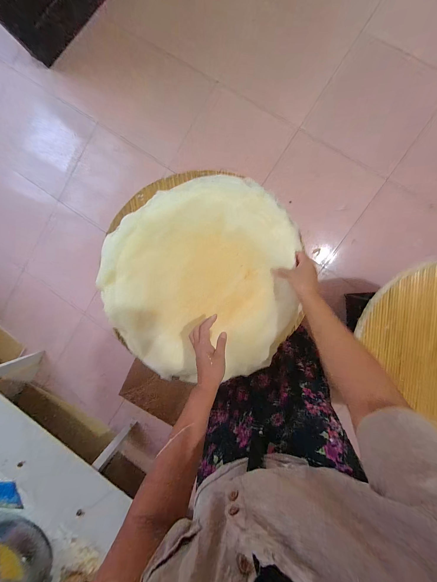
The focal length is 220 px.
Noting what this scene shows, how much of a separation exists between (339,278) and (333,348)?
82.0cm

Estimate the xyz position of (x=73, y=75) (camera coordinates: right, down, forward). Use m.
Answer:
(-0.861, -1.283, 1.306)

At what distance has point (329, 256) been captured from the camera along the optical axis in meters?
1.107

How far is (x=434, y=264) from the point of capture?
0.615m

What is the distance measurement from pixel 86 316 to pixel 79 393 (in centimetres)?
52.5

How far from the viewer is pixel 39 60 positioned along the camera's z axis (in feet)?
4.222

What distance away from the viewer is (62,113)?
1454 millimetres

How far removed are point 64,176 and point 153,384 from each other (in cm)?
140.4

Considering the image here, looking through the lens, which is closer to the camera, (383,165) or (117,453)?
(383,165)

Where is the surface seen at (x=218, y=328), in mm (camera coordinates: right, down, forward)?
(0, 103, 601)

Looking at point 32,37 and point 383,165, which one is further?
point 32,37

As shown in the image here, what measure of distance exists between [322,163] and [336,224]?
0.298 metres

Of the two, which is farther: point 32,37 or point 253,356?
point 32,37

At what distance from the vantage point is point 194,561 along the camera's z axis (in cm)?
21.9

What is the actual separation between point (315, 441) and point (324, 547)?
0.379 meters

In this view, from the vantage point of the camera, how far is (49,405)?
4.272 ft

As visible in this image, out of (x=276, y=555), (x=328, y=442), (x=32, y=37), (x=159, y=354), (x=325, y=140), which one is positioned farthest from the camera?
(x=32, y=37)

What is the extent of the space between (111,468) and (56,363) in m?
0.798

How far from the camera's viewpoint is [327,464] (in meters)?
0.471

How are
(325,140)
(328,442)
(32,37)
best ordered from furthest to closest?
1. (32,37)
2. (325,140)
3. (328,442)

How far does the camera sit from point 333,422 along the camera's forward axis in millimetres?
558

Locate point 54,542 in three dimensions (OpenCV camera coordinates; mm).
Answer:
(-566, 873, 762)

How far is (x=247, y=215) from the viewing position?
1.911ft
